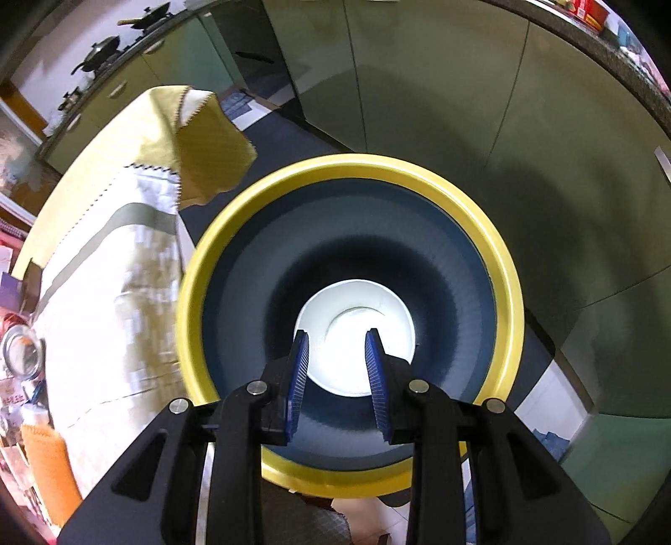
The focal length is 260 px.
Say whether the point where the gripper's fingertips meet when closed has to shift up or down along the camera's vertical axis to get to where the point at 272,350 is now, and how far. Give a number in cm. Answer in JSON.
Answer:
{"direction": "down", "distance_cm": 2.3}

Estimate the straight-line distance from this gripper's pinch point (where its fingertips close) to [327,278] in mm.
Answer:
93

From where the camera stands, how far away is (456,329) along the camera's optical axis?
6.63 inches

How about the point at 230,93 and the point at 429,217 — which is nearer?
the point at 429,217

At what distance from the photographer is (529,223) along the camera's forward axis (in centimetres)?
43.8

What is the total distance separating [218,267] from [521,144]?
0.502 metres

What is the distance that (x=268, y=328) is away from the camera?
20.1 cm

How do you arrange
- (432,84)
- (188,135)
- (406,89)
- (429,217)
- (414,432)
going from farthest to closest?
(406,89), (432,84), (188,135), (429,217), (414,432)

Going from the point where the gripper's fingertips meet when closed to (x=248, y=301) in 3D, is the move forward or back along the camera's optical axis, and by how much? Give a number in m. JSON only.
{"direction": "forward", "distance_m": 0.067}

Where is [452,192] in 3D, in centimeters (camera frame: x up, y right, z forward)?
(5.6, 8.0, 15.3)

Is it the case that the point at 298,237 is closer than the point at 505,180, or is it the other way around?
the point at 298,237

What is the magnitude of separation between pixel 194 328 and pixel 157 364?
40mm

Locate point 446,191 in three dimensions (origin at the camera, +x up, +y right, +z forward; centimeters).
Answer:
(5.7, 7.6, 15.4)

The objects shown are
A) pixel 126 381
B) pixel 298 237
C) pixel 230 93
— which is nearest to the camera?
pixel 126 381

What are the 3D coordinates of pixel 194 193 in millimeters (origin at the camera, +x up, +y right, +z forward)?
(148, -246, 396)

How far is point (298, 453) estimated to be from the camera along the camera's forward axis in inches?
5.27

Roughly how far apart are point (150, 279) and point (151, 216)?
5.6 centimetres

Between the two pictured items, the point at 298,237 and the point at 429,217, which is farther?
the point at 298,237

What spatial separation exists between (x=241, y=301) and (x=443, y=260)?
0.156 metres

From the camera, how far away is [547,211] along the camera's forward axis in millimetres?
368

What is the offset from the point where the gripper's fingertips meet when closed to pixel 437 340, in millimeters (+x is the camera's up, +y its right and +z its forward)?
(-12, 78, 51)

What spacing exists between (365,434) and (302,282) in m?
0.128

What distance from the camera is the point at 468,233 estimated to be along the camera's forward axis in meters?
0.155

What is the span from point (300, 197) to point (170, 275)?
11.9 centimetres

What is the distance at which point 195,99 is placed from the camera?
9.88 inches

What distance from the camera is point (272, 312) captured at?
0.667ft

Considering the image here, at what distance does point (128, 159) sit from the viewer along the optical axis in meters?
0.170
